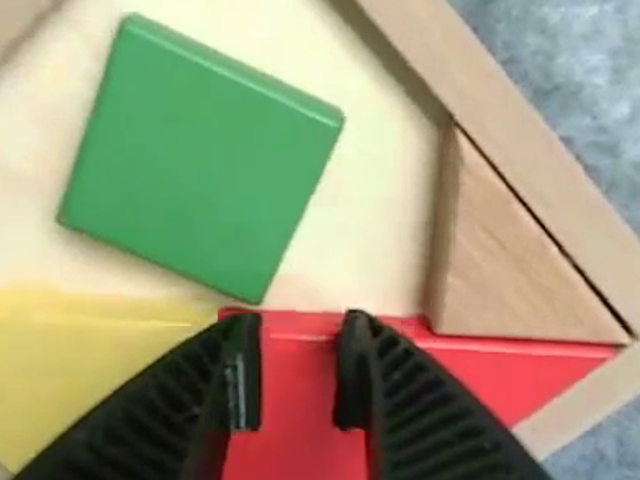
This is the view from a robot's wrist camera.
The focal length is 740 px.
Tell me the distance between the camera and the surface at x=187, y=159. about 0.111 metres
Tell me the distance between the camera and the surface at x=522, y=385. about 0.127 metres
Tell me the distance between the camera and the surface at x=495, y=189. about 0.115 metres
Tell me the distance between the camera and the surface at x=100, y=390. about 0.129 metres
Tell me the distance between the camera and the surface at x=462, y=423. about 0.096 metres
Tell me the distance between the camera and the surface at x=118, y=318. about 0.124 metres
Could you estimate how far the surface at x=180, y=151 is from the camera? about 0.111 metres
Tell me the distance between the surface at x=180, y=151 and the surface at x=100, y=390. about 0.047 metres
